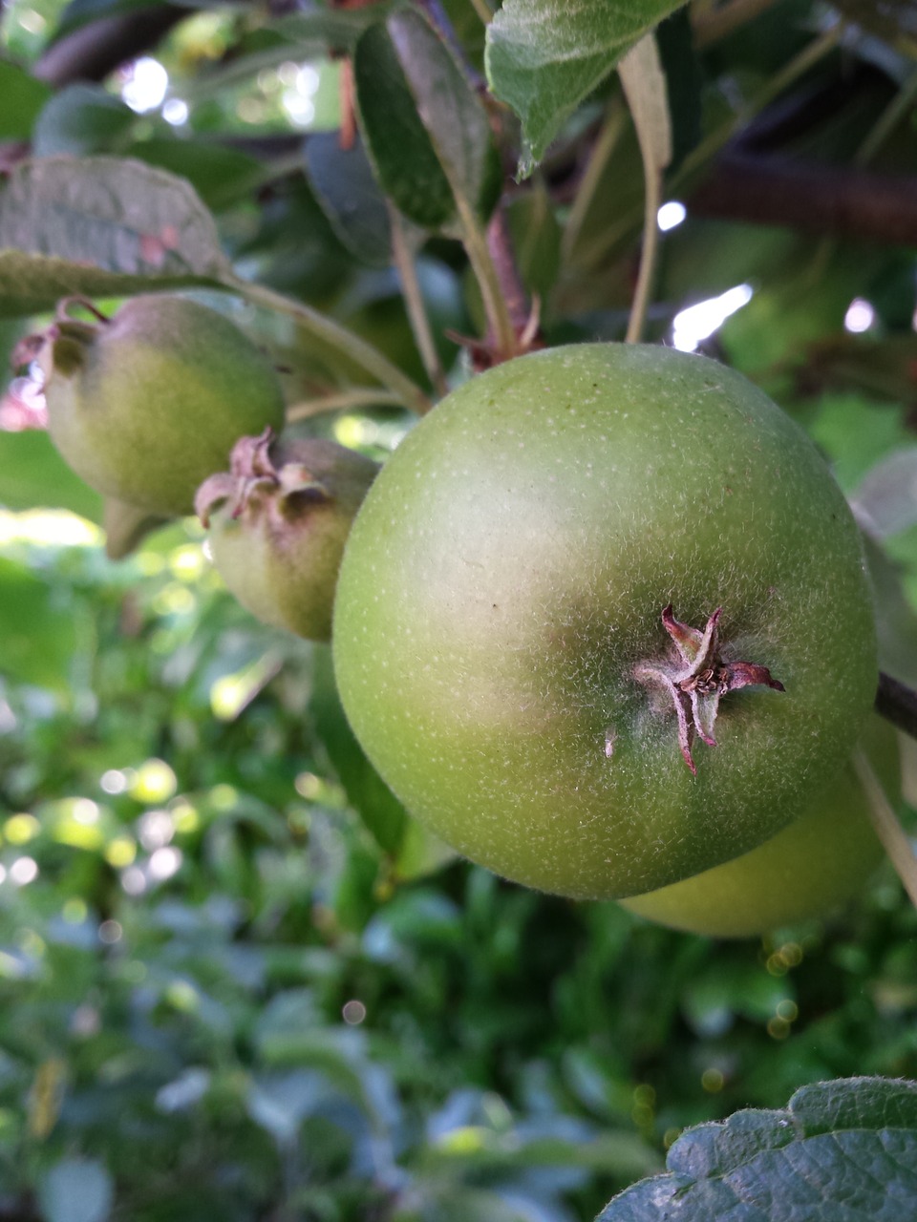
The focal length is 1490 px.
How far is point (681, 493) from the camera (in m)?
0.13
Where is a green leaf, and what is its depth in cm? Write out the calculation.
Pixel: (424, 123)
Opposite edges: (388, 21), (457, 212)
Apparent size = √((457 - 388)² + (212 - 21)²) = 203 px
Real size ≈ 2.3 cm
Depth = focal length · real size / apparent size = 1490 · 2.3 / 203 = 16.9 cm
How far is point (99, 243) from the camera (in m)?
0.18
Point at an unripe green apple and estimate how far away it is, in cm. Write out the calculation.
Pixel: (603, 619)
Opposite edges: (603, 897), (607, 345)
Apparent size = √((607 - 603)² + (897 - 345)²) = 552 px
Real size ≈ 5.1 cm
Depth = focal length · real size / apparent size = 1490 · 5.1 / 552 = 13.8 cm
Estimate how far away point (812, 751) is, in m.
0.14
